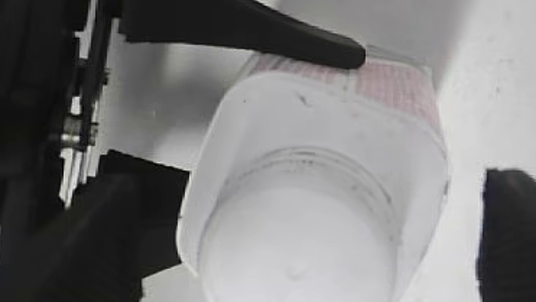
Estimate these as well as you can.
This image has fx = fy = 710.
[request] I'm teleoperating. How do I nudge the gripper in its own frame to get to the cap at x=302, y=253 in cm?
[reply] left by 0.2 centimetres, down by 1.2 centimetres, forward by 0.8 centimetres
